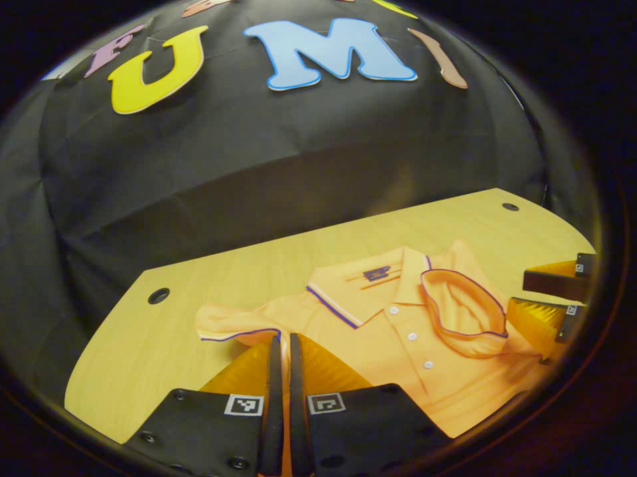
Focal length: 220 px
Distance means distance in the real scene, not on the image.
Query: For the log: distance between the point at column 238, row 107 and the point at column 424, row 259? Roughly is fine.
Result: 482 mm.
Query: I want to know how far the point at column 343, row 393 is from the point at column 313, row 139. Roughly is fine.
Result: 452 mm.
Query: which is deeper the point at column 241, row 85 or the point at column 343, row 393
Result: The point at column 241, row 85.
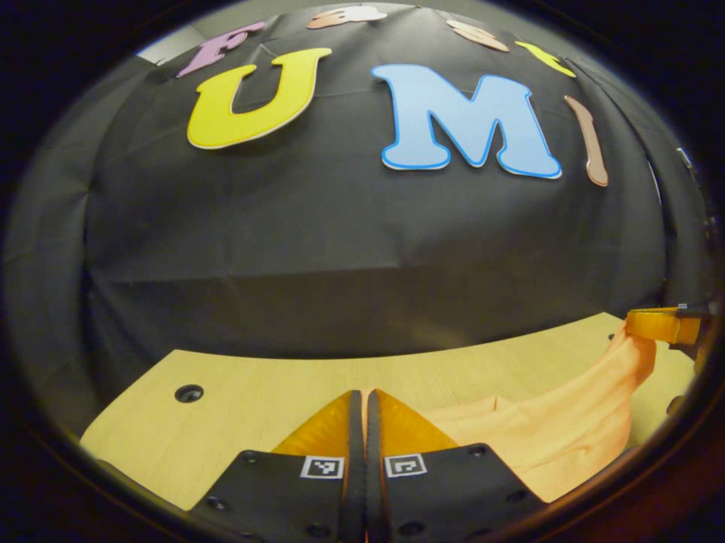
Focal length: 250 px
Query: For the log: distance between the point at column 227, row 184 and the point at column 201, row 356? Roughly is fine.
Result: 405 mm.
Query: I want to know how far the point at column 287, row 371 is from the point at column 374, row 211. Roughly is fine.
Result: 350 mm.
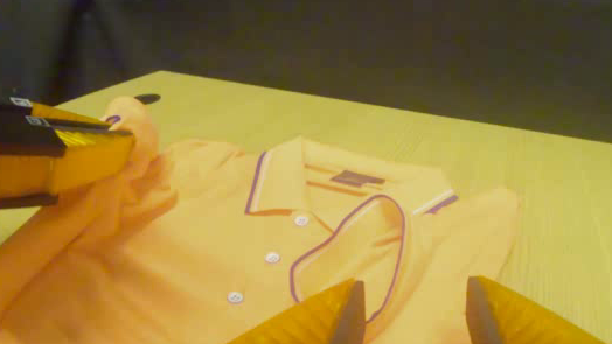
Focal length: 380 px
Query: For the log: distance between the point at column 130, row 50 and the point at column 366, row 178? Roughly is fine.
Result: 774 mm.
Query: I want to know how far the point at column 578, row 226 is from the point at column 604, row 337. Roughly is fine.
Result: 126 mm.
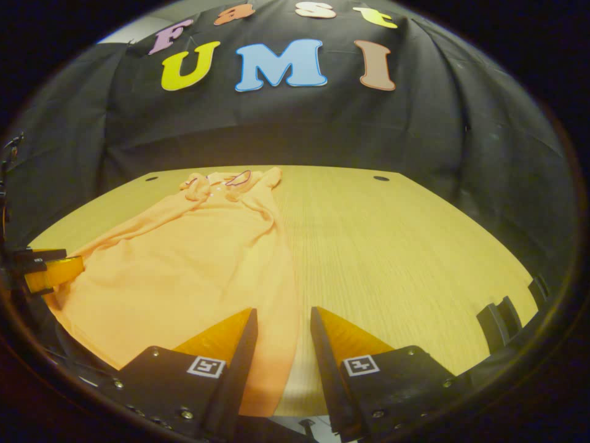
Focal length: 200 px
Query: For the log: distance between the point at column 438, row 283 and the point at column 219, row 126? Roughly is fine.
Result: 897 mm.
Query: I want to know how far the point at column 276, row 329 is from the point at column 304, row 280. Roughly is fine.
Result: 75 mm.
